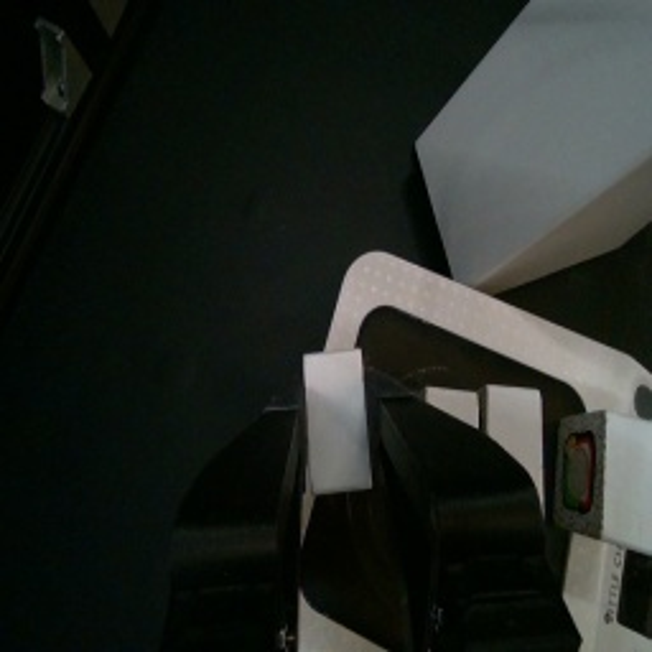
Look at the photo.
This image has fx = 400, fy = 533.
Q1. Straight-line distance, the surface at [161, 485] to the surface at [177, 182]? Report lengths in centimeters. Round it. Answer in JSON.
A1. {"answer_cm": 13}

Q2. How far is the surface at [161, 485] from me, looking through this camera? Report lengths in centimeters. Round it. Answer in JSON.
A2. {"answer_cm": 21}

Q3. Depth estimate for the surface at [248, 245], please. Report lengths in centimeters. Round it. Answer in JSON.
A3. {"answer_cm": 23}

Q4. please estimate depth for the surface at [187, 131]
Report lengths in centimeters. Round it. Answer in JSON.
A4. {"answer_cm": 25}

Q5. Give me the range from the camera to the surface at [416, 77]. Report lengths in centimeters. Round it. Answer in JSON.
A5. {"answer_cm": 25}

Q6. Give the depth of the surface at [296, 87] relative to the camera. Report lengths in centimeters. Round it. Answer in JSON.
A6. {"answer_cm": 25}

